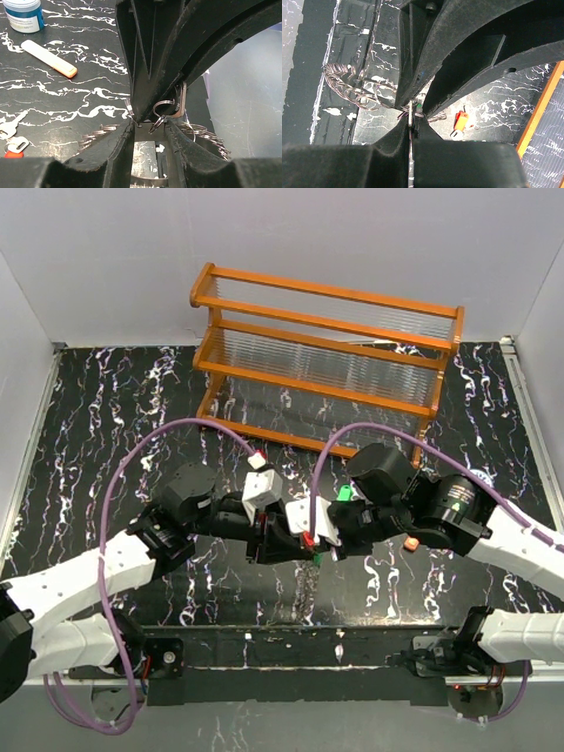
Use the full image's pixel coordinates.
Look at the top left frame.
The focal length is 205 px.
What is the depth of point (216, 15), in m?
0.079
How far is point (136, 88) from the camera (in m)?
0.139
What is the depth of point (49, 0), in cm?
49.4
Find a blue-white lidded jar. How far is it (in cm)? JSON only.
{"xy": [23, 8], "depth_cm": 37.7}
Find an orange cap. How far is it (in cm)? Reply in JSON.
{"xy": [47, 58], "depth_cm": 38.4}
